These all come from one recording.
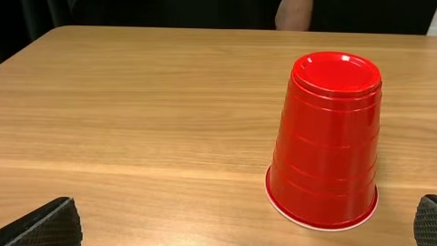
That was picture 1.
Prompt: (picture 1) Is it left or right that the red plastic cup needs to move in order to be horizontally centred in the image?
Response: Left

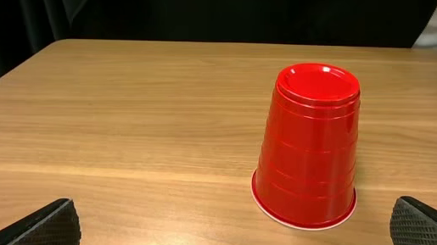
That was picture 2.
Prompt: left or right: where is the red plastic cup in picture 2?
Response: Right

